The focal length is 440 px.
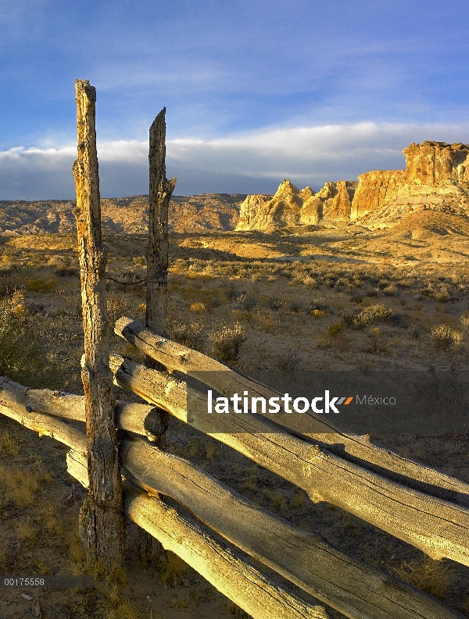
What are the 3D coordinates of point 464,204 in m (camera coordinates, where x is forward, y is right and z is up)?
(72.44, 38.22, 17.39)

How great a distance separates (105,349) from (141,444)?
0.95 m

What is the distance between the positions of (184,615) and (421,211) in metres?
75.4

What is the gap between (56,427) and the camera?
15.7 ft

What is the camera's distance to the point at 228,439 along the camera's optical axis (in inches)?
137

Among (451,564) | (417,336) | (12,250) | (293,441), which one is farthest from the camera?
(12,250)

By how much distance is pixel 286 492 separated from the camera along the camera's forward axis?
19.3 feet

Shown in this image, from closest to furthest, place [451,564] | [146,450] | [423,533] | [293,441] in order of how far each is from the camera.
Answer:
[423,533], [293,441], [146,450], [451,564]

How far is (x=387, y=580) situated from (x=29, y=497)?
13.6 feet

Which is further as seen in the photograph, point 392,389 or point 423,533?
point 392,389

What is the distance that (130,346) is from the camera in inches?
410

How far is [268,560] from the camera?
3.00 m

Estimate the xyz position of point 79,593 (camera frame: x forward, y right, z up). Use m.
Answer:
(3.91, -1.39, -2.55)

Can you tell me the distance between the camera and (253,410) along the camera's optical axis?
137 inches

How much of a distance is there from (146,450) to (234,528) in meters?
1.11

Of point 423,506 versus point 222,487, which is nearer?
point 423,506

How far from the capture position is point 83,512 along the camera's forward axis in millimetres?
4109

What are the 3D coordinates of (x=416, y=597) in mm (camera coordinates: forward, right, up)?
(2639, 1099, -1744)

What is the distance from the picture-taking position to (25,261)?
891 inches

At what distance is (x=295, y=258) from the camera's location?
139 ft

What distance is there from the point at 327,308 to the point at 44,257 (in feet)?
56.4

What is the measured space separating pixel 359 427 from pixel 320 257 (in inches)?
1479

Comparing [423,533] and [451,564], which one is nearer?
[423,533]
